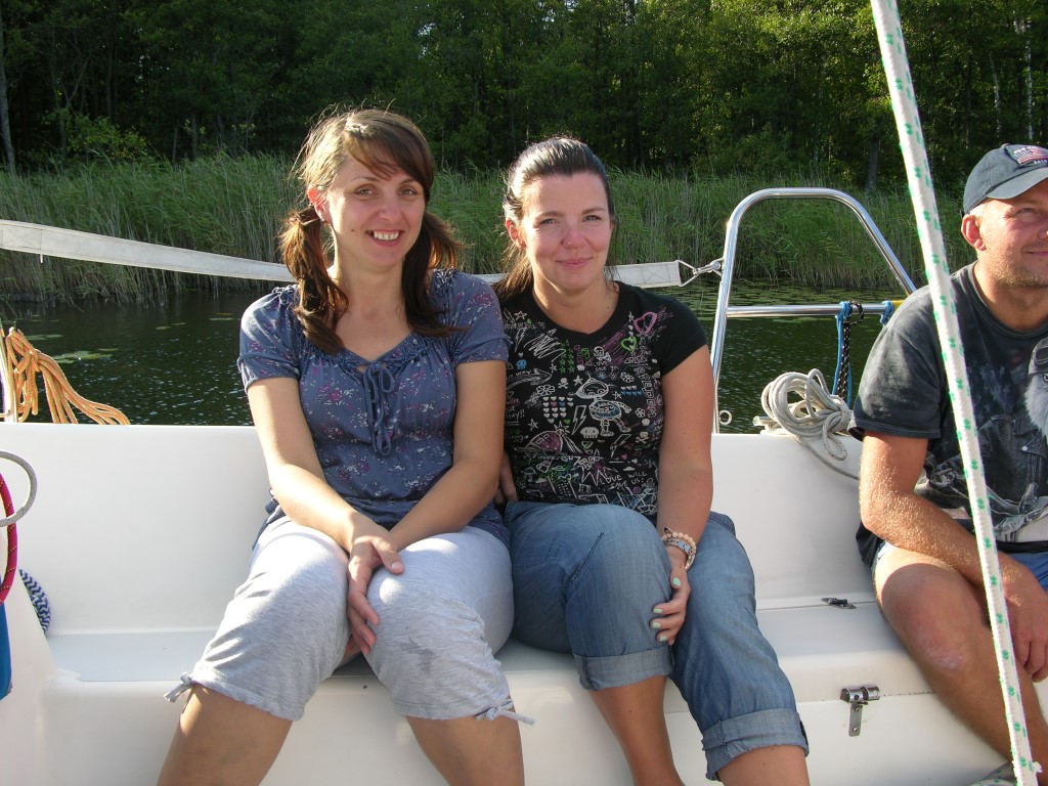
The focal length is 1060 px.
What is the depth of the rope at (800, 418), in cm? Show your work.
Edge pixels: (754, 418), (858, 475)
Physical size ~ 22.1 cm
Size in the image = sqrt((858 - 754)**2 + (475 - 418)**2) = 119 px
Depth = focal length * physical size / size in the image = 1060 * 22.1 / 119 = 196.9 cm
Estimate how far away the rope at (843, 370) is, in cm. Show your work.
Edge pixels: (852, 301), (838, 396)
Physical size ~ 19.4 cm
Size in the image = sqrt((852 - 838)**2 + (396 - 301)**2) = 96 px
Depth = focal length * physical size / size in the image = 1060 * 19.4 / 96 = 214.2 cm
